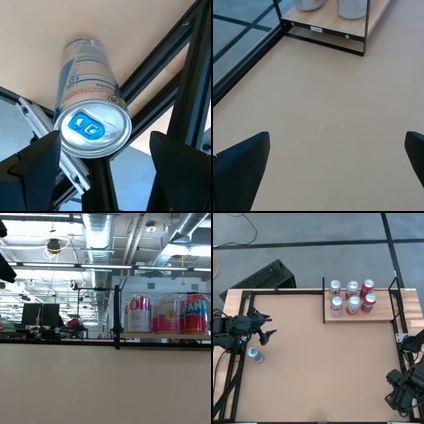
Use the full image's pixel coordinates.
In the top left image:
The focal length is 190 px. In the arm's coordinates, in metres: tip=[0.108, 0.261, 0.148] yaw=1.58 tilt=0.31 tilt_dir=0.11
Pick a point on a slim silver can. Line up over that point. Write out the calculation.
Slim silver can: pixel (86, 82)
Spot straight below the gripper: (104, 115)
Offset right in the picture ~ -0.012 m
Offset up in the picture ~ 0.013 m
Picture right, in the arm's axes = (cos(yaw), sin(yaw)) = (cos(1.58), sin(1.58)) = (-0.009, 1.000)
Picture up, in the arm's axes = (-sin(yaw), cos(yaw)) = (-1.000, -0.009)
Move = offset right * picture right + offset up * picture up = -0.012 * (-0.009, 1.000) + 0.013 * (-1.000, -0.009) = (-0.013, -0.012) m
Target = tip + move = (0.108, 0.261) + (-0.013, -0.012) = (0.095, 0.249) m
Distance to move = sqrt((-0.013)**2 + (-0.012)**2) = 0.018 m
Lined up already (within 0.02 m)? 0.018 < 0.02, so yes
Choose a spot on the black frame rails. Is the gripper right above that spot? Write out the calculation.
Black frame rails: pixel (156, 58)
Spot straight below the gripper: (104, 115)
Offset right in the picture ~ 0.073 m
Offset up in the picture ~ -0.013 m (measured parallel to the ground, though from here the point appears above the landing spot)
Picture right, in the arm's axes = (cos(yaw), sin(yaw)) = (cos(1.58), sin(1.58)) = (-0.009, 1.000)
Picture up, in the arm's axes = (-sin(yaw), cos(yaw)) = (-1.000, -0.009)
Move = offset right * picture right + offset up * picture up = 0.073 * (-0.009, 1.000) + (-0.013) * (-1.000, -0.009) = (0.012, 0.073) m
Target = tip + move = (0.108, 0.261) + (0.012, 0.073) = (0.120, 0.334) m
Distance to move = sqrt(0.012**2 + 0.073**2) = 0.074 m
Lined up (within 0.02 m)? 0.074 >= 0.02, so no
